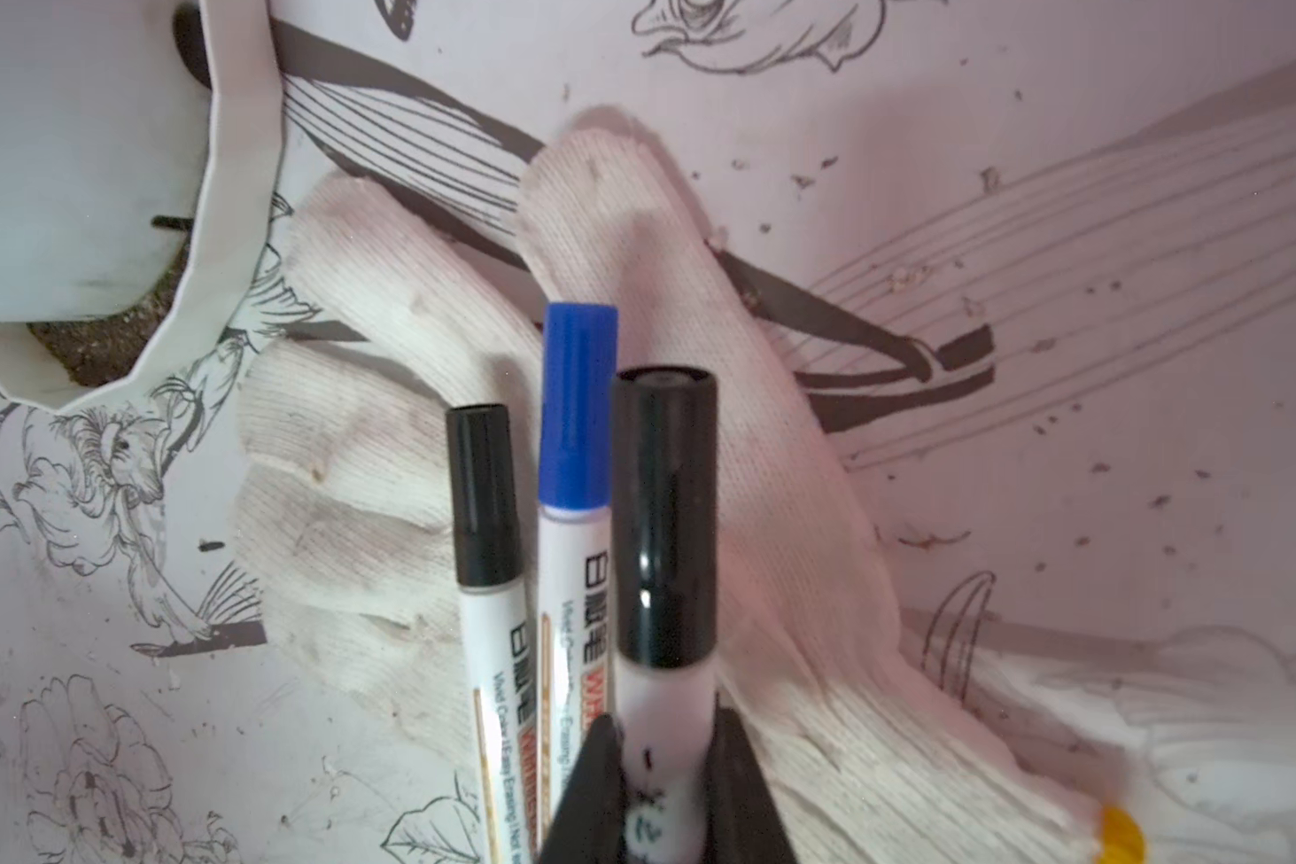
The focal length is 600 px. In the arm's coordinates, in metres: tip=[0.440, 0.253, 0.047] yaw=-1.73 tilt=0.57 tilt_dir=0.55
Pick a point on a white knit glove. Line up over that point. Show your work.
White knit glove: at (793, 534)
Where the gripper would land: (664, 751)
Gap right in the picture ≈ 0.016 m
Gap up in the picture ≈ 0.029 m
Picture right, in the arm's axes = (cos(yaw), sin(yaw)) = (cos(-1.73), sin(-1.73)) = (-0.159, -0.987)
Picture up, in the arm's axes = (-sin(yaw), cos(yaw)) = (0.987, -0.159)
Move = gap right · picture right + gap up · picture up = 0.016 · (-0.159, -0.987) + 0.029 · (0.987, -0.159) = (0.026, -0.020) m
Target = tip + move = (0.440, 0.253) + (0.026, -0.020) = (0.466, 0.233) m
Distance to move = √(0.026² + (-0.020)²) = 0.033 m
Lined up before the move (within 0.02 m)? 0.033 ≥ 0.02, so no
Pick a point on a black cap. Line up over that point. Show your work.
Black cap: at (481, 497)
Where the gripper would land: (664, 751)
Gap right in the picture ≈ -0.046 m
Gap up in the picture ≈ 0.032 m
Picture right, in the arm's axes = (cos(yaw), sin(yaw)) = (cos(-1.73), sin(-1.73)) = (-0.159, -0.987)
Picture up, in the arm's axes = (-sin(yaw), cos(yaw)) = (0.987, -0.159)
Move = gap right · picture right + gap up · picture up = -0.046 · (-0.159, -0.987) + 0.032 · (0.987, -0.159) = (0.039, 0.040) m
Target = tip + move = (0.440, 0.253) + (0.039, 0.040) = (0.479, 0.293) m
Distance to move = √(0.039² + 0.040²) = 0.056 m
Lined up before the move (within 0.02 m)? 0.056 ≥ 0.02, so no
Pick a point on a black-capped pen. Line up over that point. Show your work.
Black-capped pen: at (665, 525)
Where the gripper would land: (664, 751)
Gap right in the picture ≈ 0.008 m
Gap up in the picture ≈ 0.039 m
Picture right, in the arm's axes = (cos(yaw), sin(yaw)) = (cos(-1.73), sin(-1.73)) = (-0.159, -0.987)
Picture up, in the arm's axes = (-sin(yaw), cos(yaw)) = (0.987, -0.159)
Move = gap right · picture right + gap up · picture up = 0.008 · (-0.159, -0.987) + 0.039 · (0.987, -0.159) = (0.037, -0.014) m
Target = tip + move = (0.440, 0.253) + (0.037, -0.014) = (0.477, 0.239) m
Distance to move = √(0.037² + (-0.014)²) = 0.040 m
Lined up before the move (within 0.02 m)? 0.040 ≥ 0.02, so no
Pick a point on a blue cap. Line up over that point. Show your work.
Blue cap: at (578, 403)
Where the gripper would land: (664, 751)
Gap right in the picture ≈ -0.019 m
Gap up in the picture ≈ 0.051 m
Picture right, in the arm's axes = (cos(yaw), sin(yaw)) = (cos(-1.73), sin(-1.73)) = (-0.159, -0.987)
Picture up, in the arm's axes = (-sin(yaw), cos(yaw)) = (0.987, -0.159)
Move = gap right · picture right + gap up · picture up = -0.019 · (-0.159, -0.987) + 0.051 · (0.987, -0.159) = (0.053, 0.011) m
Target = tip + move = (0.440, 0.253) + (0.053, 0.011) = (0.493, 0.264) m
Distance to move = √(0.053² + 0.011²) = 0.054 m
Lined up before the move (within 0.02 m)? 0.054 ≥ 0.02, so no
